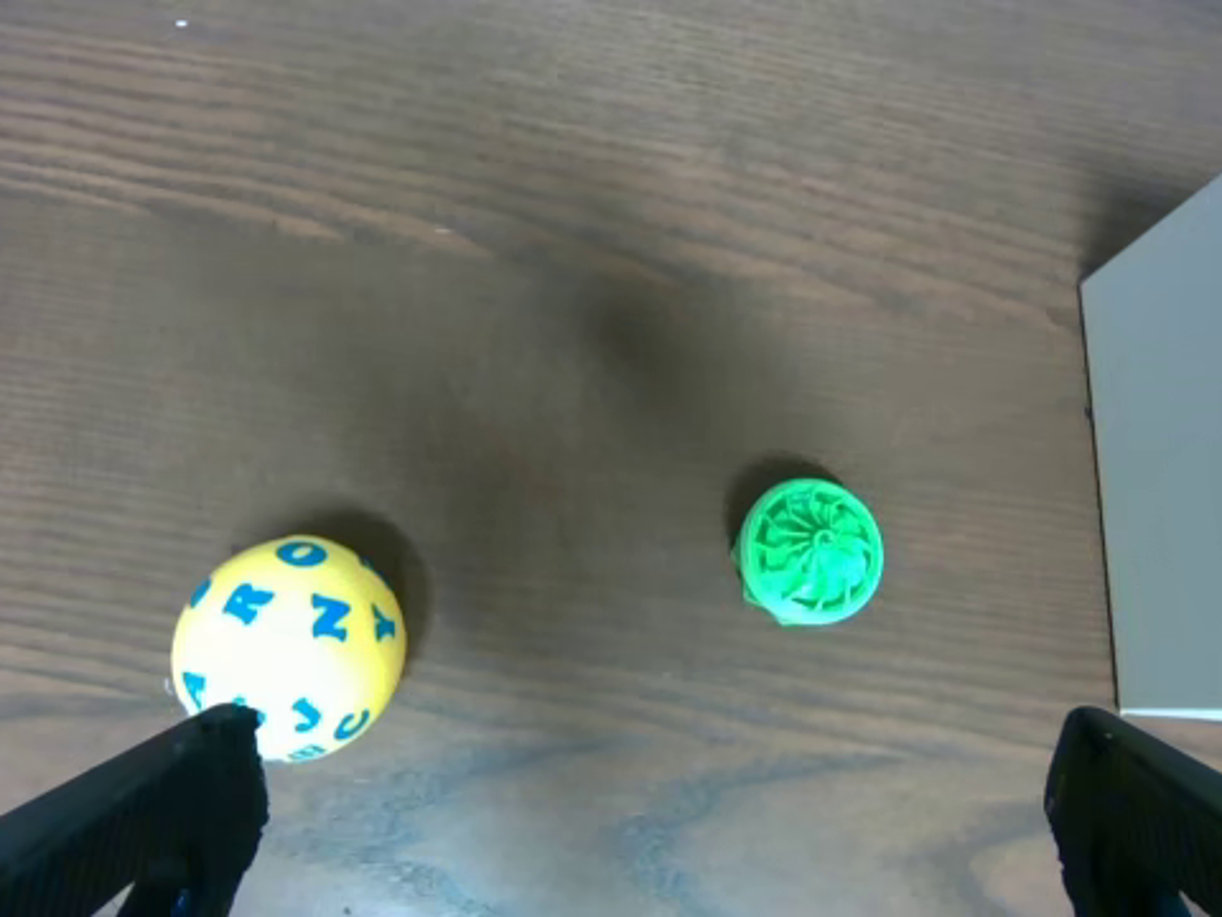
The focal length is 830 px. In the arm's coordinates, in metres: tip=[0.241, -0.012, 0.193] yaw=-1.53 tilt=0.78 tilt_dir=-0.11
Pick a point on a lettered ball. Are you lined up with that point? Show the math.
Lettered ball: pixel (291, 632)
Spot straight below the gripper: (557, 738)
Offset right in the picture ~ -0.077 m
Offset up in the picture ~ 0.027 m
Picture right, in the arm's axes = (cos(yaw), sin(yaw)) = (cos(-1.53), sin(-1.53)) = (0.041, -0.999)
Picture up, in the arm's axes = (-sin(yaw), cos(yaw)) = (0.999, 0.041)
Move = offset right * picture right + offset up * picture up = -0.077 * (0.041, -0.999) + 0.027 * (0.999, 0.041) = (0.024, 0.078) m
Goal = tip + move = (0.241, -0.012) + (0.024, 0.078) = (0.265, 0.066) m
Length of the move = sqrt(0.024**2 + 0.078**2) = 0.082 m
Lined up (within 0.02 m)? 0.082 >= 0.02, so no
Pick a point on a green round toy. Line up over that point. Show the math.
Green round toy: pixel (810, 536)
Spot straight below the gripper: (557, 738)
Offset right in the picture ~ 0.085 m
Offset up in the picture ~ 0.069 m
Picture right, in the arm's axes = (cos(yaw), sin(yaw)) = (cos(-1.53), sin(-1.53)) = (0.041, -0.999)
Picture up, in the arm's axes = (-sin(yaw), cos(yaw)) = (0.999, 0.041)
Move = offset right * picture right + offset up * picture up = 0.085 * (0.041, -0.999) + 0.069 * (0.999, 0.041) = (0.072, -0.082) m
Goal = tip + move = (0.241, -0.012) + (0.072, -0.082) = (0.313, -0.094) m
Length of the move = sqrt(0.072**2 + (-0.082)**2) = 0.109 m
Lined up to begin with (within 0.02 m)? 0.109 >= 0.02, so no
